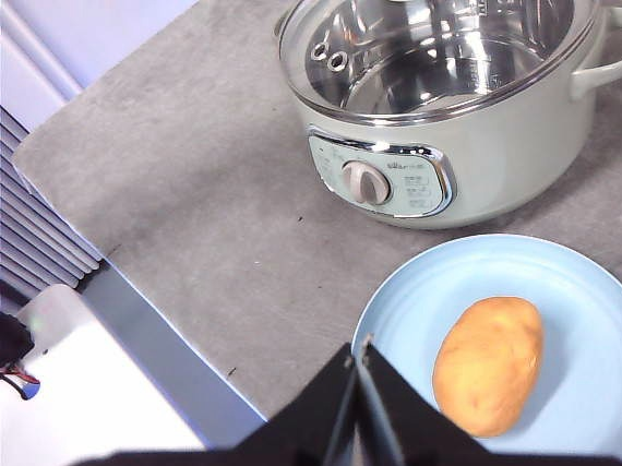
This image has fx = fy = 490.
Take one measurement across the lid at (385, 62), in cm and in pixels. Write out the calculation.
True size ≈ 20.5 cm
Edges: (282, 62), (559, 62)
Apparent size = 559 - 282 = 277 px
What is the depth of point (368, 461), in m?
0.106
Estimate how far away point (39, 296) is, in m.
0.516
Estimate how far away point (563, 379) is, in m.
0.332
